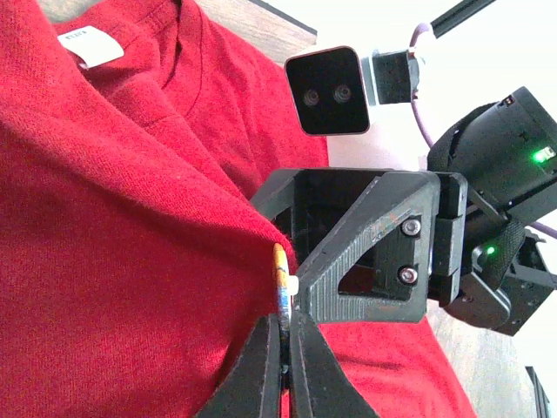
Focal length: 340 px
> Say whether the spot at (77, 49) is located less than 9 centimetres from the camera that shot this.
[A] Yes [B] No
[B] No
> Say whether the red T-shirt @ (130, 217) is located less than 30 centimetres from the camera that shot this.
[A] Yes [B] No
[A] Yes
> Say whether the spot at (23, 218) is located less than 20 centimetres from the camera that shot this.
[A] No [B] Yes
[B] Yes
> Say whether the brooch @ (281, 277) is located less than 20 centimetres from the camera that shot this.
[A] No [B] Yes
[B] Yes
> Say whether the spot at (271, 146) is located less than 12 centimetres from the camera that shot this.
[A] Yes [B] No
[B] No
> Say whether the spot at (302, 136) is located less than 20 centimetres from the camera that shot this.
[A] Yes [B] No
[B] No
